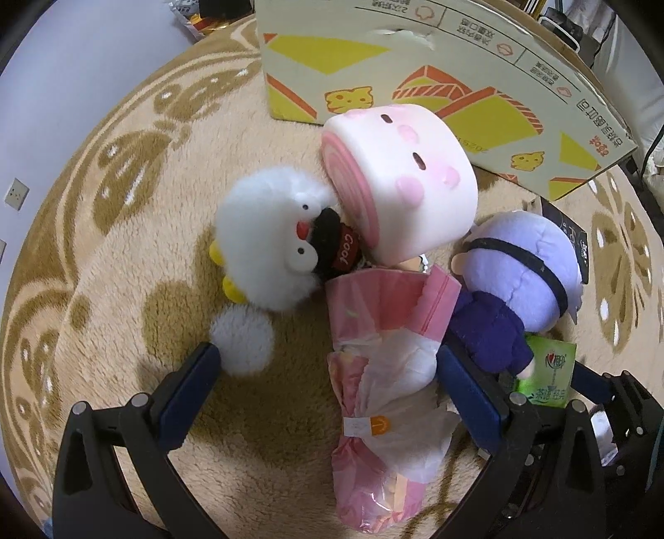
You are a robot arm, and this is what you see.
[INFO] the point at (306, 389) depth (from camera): 110 mm
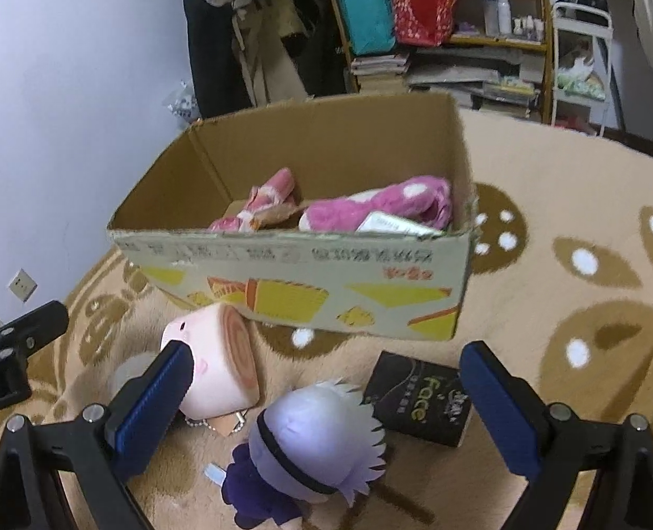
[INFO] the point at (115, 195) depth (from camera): 997 mm
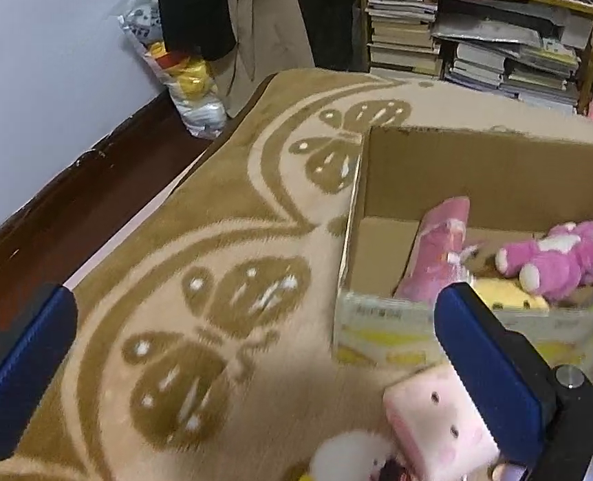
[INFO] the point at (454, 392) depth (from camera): 240 mm
